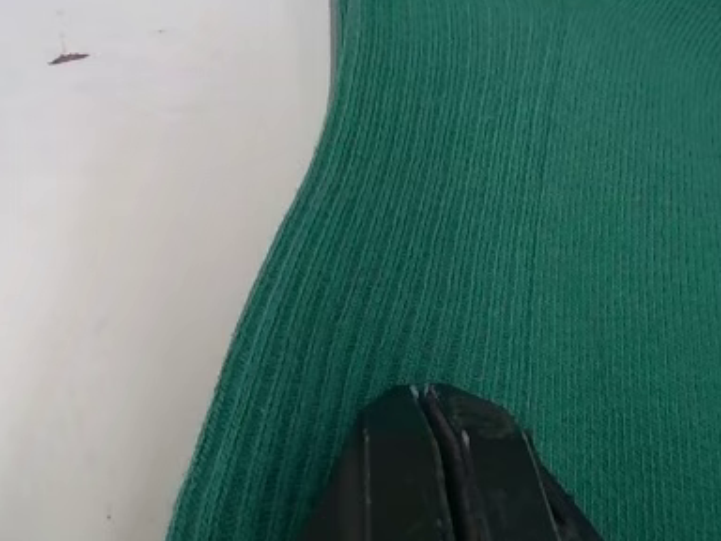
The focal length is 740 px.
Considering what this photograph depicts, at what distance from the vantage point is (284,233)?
0.355ft

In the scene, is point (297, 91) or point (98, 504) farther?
point (297, 91)

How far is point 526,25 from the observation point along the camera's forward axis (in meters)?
0.140

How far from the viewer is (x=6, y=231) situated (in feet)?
0.389

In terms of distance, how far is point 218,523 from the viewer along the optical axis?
3.08 inches

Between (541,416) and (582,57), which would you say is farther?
(582,57)

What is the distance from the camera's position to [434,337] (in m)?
0.101

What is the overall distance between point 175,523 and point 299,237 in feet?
0.145

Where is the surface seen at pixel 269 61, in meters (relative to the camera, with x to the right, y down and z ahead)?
(-0.017, -0.040, 0.146)

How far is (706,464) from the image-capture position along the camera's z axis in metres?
0.092

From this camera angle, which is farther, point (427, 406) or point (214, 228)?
point (214, 228)

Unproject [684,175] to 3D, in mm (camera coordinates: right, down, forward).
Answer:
(54, -16, 124)

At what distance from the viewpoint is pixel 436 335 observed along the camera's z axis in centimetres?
10.1

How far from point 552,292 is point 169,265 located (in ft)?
0.192

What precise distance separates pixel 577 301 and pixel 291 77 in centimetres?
7.0

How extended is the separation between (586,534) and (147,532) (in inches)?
2.09

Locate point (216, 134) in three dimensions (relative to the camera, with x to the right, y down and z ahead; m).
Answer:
(-0.026, -0.024, 0.134)

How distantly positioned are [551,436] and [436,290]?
0.026 m

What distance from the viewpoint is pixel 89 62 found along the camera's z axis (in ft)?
0.467

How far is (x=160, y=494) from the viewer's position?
9.2 cm

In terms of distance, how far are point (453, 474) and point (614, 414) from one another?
0.039m
